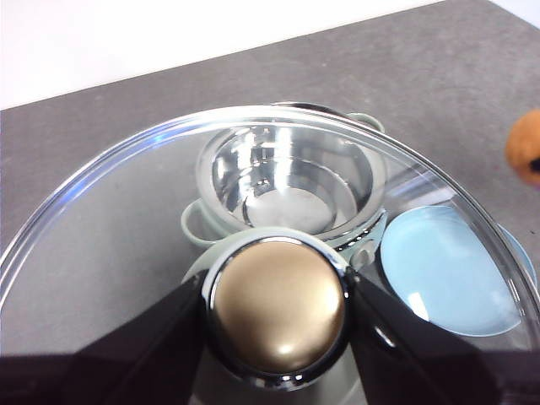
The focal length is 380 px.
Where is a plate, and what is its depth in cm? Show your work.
Location: (443, 270)
Endpoints: (402, 214), (483, 336)
Apparent size = √((483 − 402)² + (336 − 214)²) = 146 px
True size ≈ 18.8 cm
Depth = focal length × true size / apparent size = 380 × 18.8 / 146 = 48.9 cm
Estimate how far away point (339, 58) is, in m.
0.87
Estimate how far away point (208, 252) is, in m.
0.13
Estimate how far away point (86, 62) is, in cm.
74.8
